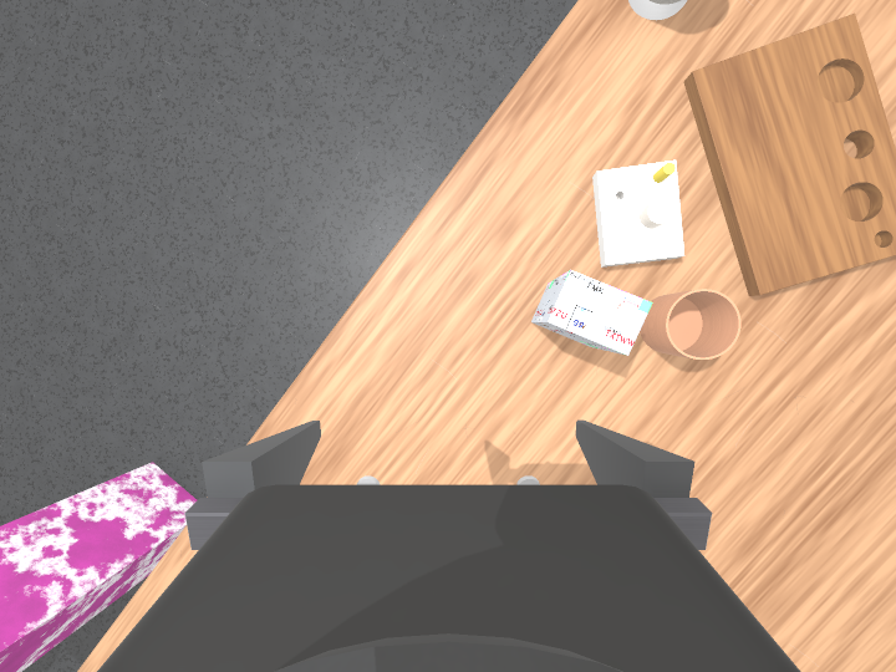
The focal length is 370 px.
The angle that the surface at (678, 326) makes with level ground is 0 deg.
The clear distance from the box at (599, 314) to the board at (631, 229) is 2.9 centimeters.
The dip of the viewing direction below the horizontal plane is 84 deg.
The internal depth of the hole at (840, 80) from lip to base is 0.7 centimeters.
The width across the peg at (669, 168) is 0.8 centimeters.
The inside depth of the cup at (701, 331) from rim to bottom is 4.2 centimeters.
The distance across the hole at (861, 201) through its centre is 2.9 centimeters.
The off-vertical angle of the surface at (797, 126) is 90 deg.
